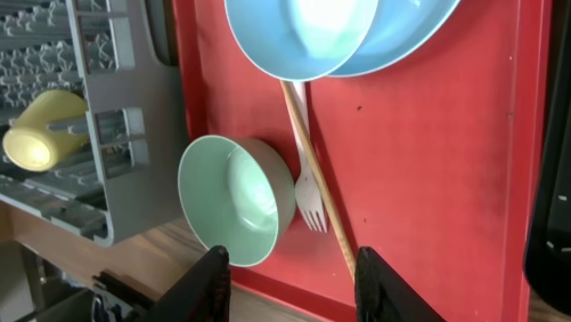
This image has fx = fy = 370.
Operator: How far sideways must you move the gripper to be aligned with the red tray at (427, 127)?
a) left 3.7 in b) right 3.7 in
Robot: b)
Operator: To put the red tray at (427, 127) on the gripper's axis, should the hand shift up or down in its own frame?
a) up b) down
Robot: b)
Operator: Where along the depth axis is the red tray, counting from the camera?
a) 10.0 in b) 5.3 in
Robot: a)
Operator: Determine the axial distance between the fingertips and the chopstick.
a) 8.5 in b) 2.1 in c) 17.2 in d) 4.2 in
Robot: a)
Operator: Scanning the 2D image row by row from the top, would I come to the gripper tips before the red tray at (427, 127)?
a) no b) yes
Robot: a)
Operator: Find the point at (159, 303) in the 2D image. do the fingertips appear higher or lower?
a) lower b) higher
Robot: b)
